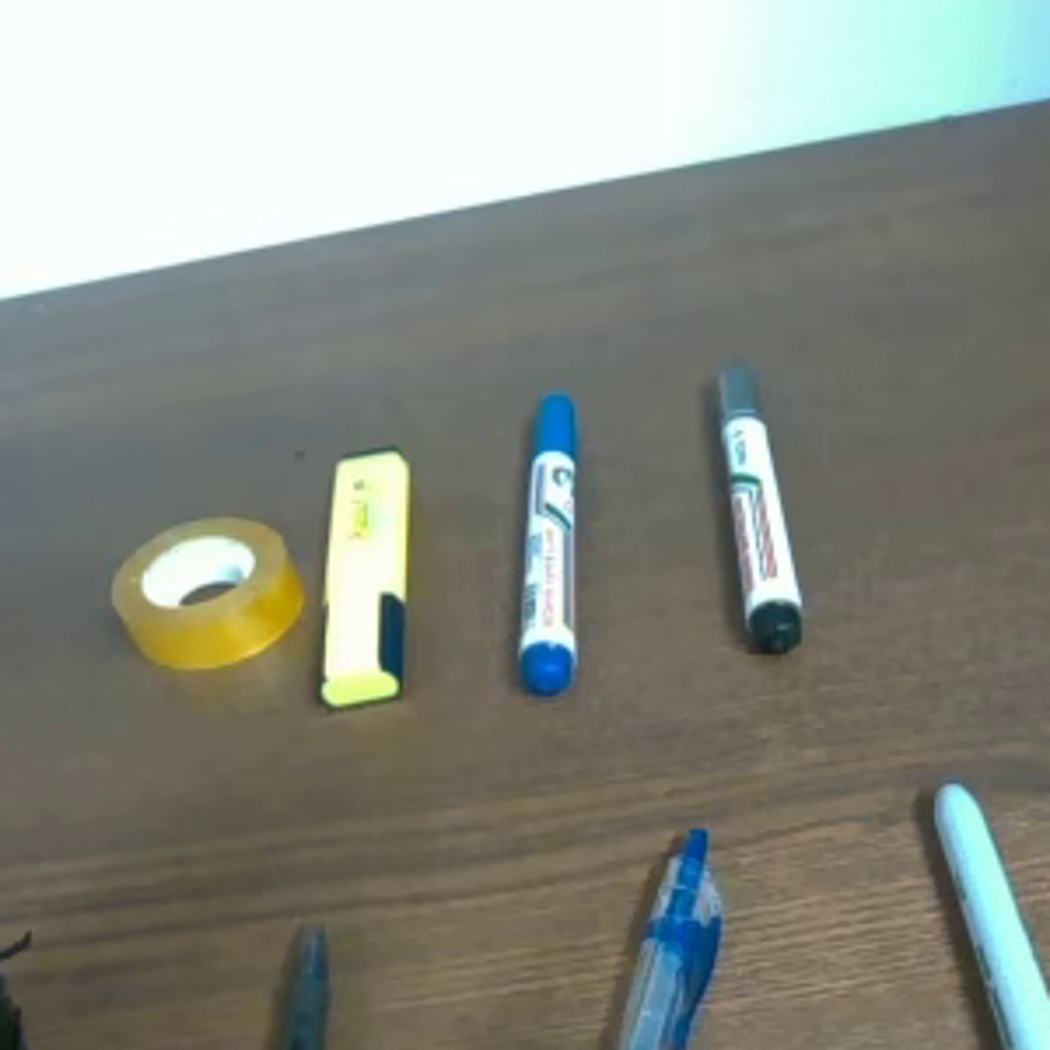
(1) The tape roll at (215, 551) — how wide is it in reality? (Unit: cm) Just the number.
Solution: 5
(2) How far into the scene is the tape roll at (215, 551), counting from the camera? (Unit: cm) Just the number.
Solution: 37
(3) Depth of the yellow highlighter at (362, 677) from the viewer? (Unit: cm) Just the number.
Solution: 32
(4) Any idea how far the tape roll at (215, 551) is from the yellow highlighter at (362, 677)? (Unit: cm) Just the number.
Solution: 8
